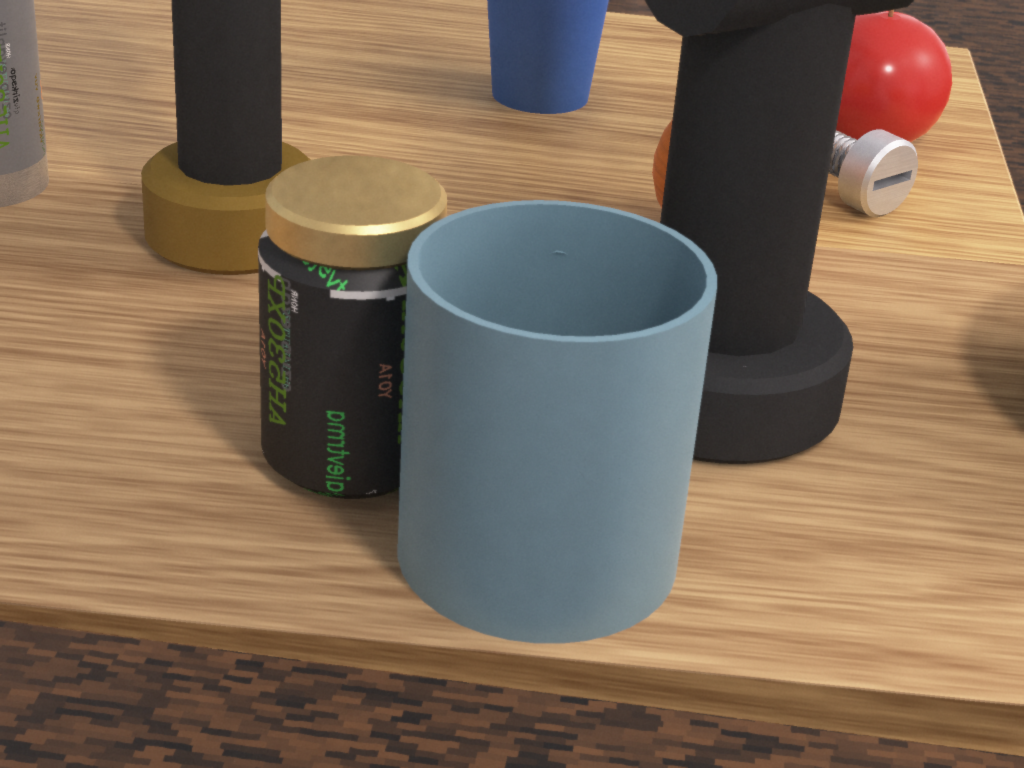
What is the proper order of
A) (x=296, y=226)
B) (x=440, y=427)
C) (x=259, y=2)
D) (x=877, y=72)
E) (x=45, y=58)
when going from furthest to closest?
(x=45, y=58) > (x=877, y=72) > (x=259, y=2) > (x=296, y=226) > (x=440, y=427)

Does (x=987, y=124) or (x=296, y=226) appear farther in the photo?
(x=987, y=124)

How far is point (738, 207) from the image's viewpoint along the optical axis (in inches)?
21.92

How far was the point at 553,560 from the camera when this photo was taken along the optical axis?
48.3 centimetres

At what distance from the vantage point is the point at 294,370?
53.0 cm

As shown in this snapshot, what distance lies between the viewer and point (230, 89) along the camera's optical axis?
659mm

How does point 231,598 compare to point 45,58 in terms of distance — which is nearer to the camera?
point 231,598

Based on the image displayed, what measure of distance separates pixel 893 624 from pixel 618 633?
0.284 feet

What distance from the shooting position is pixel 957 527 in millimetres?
565

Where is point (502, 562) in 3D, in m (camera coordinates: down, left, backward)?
(0.052, 0.003, -0.485)

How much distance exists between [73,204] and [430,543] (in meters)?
0.32

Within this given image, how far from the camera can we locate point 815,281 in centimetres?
71.7

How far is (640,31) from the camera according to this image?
3.232ft

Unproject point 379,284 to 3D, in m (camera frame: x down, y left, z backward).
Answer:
(-0.030, 0.041, -0.512)

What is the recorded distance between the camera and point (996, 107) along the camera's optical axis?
3.02 metres

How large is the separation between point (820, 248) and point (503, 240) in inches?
10.38

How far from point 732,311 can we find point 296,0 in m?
0.51

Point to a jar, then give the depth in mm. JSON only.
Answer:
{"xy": [338, 319], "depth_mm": 515}
